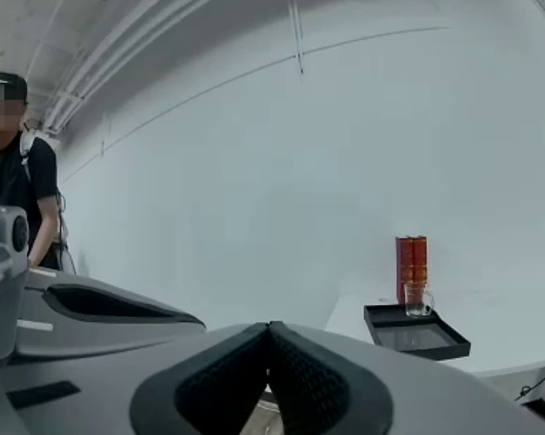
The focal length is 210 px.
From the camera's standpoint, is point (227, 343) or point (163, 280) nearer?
point (227, 343)

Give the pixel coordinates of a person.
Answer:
[20,183]

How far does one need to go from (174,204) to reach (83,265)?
2064mm

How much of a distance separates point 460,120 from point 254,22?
4.894 ft

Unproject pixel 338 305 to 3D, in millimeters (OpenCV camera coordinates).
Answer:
(269, 358, 820)

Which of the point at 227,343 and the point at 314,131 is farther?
the point at 314,131

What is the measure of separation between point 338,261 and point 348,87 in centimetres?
88.5

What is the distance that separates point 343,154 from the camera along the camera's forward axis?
99.7 centimetres

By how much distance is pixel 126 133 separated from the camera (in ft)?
6.107

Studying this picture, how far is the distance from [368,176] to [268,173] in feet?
1.687

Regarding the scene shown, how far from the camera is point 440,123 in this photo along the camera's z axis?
0.804 metres

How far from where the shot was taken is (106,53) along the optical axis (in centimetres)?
132.7

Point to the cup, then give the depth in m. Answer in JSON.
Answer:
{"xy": [418, 303], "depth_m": 0.589}

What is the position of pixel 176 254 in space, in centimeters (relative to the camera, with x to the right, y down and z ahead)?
(-68.2, 26.4, 144.3)

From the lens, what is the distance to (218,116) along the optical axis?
133.3 cm

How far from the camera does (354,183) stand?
97.0cm

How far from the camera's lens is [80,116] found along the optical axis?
2.669 meters

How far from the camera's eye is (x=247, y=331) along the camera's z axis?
0.096 meters

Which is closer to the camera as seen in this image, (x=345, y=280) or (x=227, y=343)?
(x=227, y=343)
